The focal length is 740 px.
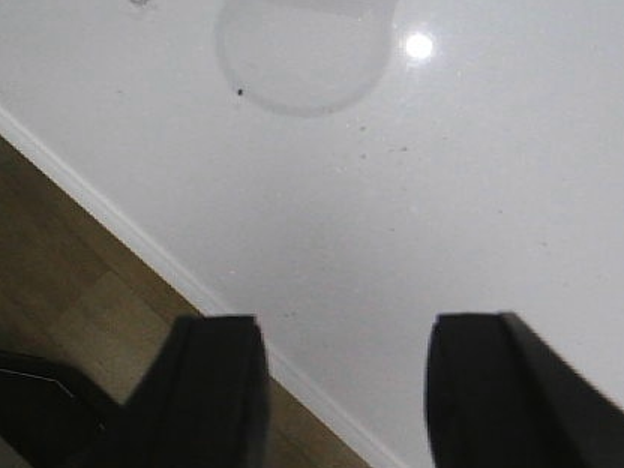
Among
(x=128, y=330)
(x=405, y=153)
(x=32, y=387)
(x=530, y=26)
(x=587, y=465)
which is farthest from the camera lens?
(x=128, y=330)

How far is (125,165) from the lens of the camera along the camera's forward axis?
0.358 metres

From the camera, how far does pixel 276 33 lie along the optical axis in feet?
1.259

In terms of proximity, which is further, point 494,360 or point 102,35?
point 102,35

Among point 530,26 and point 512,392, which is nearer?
point 512,392

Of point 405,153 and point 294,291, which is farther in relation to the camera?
point 405,153

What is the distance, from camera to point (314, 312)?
34.1 cm

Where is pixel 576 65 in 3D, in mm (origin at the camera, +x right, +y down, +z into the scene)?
(141, -90, 385)

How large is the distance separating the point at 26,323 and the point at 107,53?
85.9 cm

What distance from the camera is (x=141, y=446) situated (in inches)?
3.40

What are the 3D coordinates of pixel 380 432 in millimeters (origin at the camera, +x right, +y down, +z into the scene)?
(30, 85, 327)

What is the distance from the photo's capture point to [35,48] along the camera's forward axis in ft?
1.231

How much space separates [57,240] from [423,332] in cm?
95.0

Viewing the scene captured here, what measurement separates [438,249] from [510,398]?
26.1cm

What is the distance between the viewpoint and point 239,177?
0.359 m

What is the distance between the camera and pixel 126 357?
3.702 ft

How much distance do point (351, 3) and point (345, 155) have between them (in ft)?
0.294

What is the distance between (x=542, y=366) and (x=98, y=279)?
112.6 cm

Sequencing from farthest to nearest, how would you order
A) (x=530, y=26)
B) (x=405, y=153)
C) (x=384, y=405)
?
(x=530, y=26) → (x=405, y=153) → (x=384, y=405)

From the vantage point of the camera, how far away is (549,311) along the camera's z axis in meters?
0.346

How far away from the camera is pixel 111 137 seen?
362 mm

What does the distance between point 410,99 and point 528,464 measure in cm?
30.8

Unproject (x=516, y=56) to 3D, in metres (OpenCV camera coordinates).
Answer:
(0.109, -0.095, 0.386)
